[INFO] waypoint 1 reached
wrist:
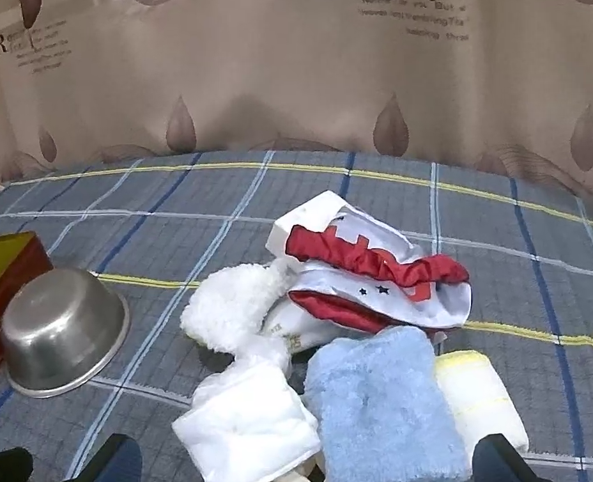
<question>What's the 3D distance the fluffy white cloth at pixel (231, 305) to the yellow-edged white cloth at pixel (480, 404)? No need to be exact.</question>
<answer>157 millimetres</answer>
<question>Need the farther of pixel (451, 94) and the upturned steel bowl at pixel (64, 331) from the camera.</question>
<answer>Pixel (451, 94)</answer>
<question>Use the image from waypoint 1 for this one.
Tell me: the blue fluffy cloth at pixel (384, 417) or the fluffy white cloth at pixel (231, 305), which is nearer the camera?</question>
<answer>The blue fluffy cloth</answer>
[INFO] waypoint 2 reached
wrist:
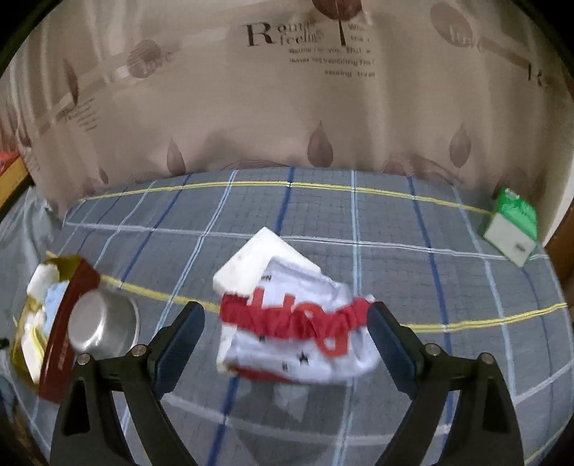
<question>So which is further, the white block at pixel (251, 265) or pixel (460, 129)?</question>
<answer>Pixel (460, 129)</answer>
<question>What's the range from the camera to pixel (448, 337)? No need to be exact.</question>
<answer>172 millimetres</answer>
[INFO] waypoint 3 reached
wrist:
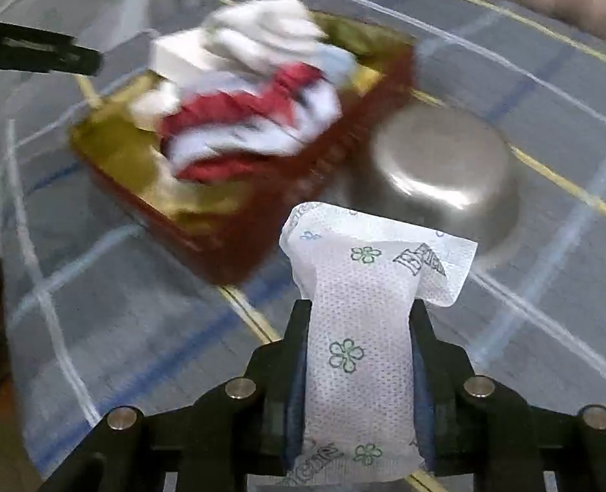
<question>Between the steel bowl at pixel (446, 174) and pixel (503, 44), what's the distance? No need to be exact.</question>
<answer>257 millimetres</answer>
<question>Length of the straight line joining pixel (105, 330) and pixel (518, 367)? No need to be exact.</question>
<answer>235 millimetres</answer>
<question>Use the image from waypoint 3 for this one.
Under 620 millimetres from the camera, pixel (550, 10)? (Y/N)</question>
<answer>Y</answer>
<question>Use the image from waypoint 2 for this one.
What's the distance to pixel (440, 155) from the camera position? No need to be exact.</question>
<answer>307 millimetres</answer>
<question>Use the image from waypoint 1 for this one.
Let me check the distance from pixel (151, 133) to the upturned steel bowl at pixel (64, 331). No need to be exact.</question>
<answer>384 millimetres</answer>
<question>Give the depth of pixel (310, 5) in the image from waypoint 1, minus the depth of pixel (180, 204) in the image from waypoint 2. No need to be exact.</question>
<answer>55 millimetres</answer>
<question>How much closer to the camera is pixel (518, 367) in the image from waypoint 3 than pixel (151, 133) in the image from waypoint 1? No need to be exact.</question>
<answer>374 millimetres</answer>
